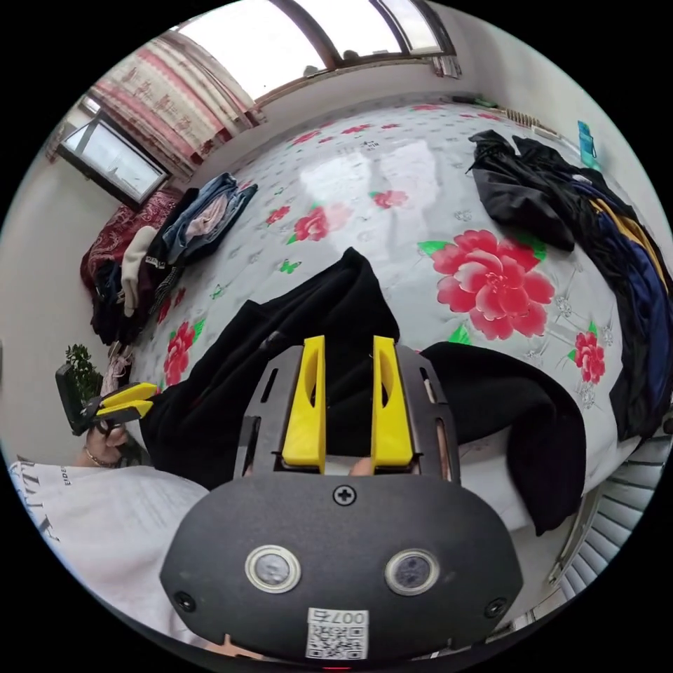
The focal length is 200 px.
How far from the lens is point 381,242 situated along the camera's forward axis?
0.289 m

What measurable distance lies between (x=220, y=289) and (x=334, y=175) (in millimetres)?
433

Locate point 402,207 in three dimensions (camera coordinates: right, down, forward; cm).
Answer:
(11.9, -24.9, 30.2)

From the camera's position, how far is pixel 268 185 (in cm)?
56.8

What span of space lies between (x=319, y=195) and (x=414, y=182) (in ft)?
0.759

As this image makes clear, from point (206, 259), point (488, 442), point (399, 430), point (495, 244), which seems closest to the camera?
point (399, 430)

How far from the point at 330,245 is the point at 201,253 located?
1.654ft

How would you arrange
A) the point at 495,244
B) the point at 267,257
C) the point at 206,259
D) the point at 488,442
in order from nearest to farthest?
the point at 488,442, the point at 495,244, the point at 267,257, the point at 206,259

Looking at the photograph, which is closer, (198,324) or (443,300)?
(443,300)

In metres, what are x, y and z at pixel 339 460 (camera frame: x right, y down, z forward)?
(0.002, 0.139, 0.206)

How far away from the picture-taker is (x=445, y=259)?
0.788ft

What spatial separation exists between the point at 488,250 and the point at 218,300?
546 mm

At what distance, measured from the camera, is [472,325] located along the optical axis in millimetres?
201

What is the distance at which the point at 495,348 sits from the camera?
0.601 feet

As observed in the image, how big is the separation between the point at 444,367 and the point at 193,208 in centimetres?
71.8

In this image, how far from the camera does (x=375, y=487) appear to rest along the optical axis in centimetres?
4.5

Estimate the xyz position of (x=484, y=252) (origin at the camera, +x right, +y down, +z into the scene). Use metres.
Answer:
(0.214, -0.131, 0.221)

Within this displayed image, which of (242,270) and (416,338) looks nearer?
(416,338)

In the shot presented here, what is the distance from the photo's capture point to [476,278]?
21.6 centimetres

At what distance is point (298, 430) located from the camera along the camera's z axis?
6.7 cm

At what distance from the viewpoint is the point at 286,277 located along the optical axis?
0.341 metres

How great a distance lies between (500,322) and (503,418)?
0.114 meters

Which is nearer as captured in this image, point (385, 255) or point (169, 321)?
point (385, 255)
